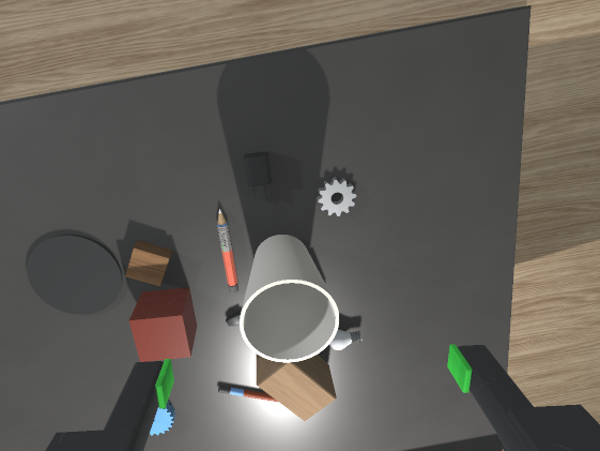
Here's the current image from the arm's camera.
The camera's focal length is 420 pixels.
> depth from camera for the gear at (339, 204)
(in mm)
About 407 mm.
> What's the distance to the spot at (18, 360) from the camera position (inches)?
About 17.7 in.
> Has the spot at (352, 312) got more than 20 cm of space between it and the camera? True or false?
True.
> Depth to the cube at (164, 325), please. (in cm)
About 39.3 cm.
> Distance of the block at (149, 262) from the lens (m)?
About 0.401 m.
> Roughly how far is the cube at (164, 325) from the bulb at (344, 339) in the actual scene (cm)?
About 19.1 cm.
